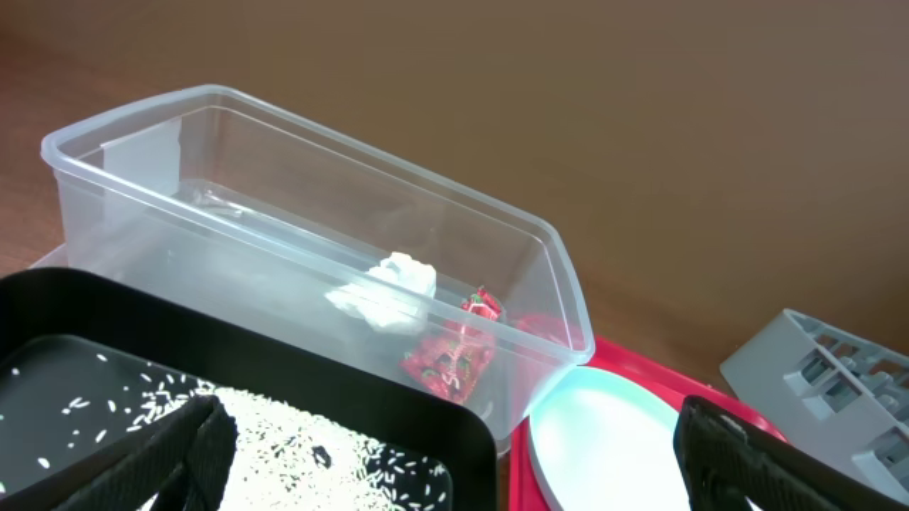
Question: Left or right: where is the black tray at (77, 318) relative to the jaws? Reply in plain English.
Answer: To center on the black tray at (77, 318), the arm must translate left.

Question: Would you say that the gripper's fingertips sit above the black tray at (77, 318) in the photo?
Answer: No.

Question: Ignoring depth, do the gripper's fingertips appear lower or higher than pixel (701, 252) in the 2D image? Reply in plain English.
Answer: The gripper's fingertips are lower in the 2D image.

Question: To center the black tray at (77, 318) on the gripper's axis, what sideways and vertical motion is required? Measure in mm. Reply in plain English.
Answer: Aligning the claw with the black tray at (77, 318) in the gripper's frame takes 211 mm left and 71 mm down.

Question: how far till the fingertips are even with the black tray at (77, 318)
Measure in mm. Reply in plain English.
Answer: Moving straight along its axis, the tool tip reaches the level of the black tray at (77, 318) after 142 mm.

